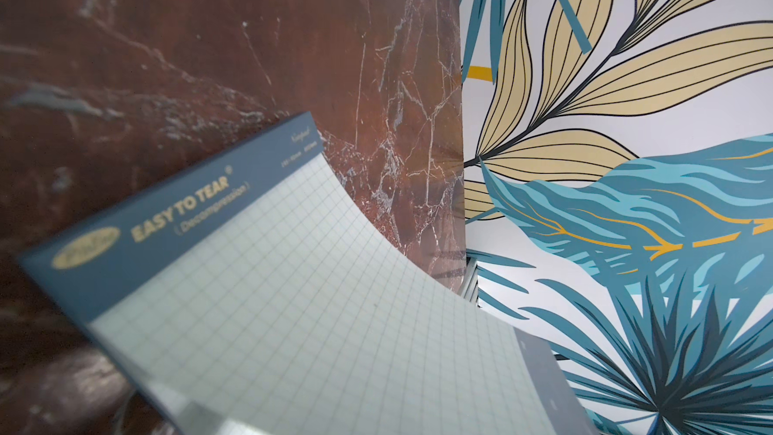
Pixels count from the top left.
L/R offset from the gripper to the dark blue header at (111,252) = Left 2.2 inches.
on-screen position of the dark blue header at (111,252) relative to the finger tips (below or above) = Above.
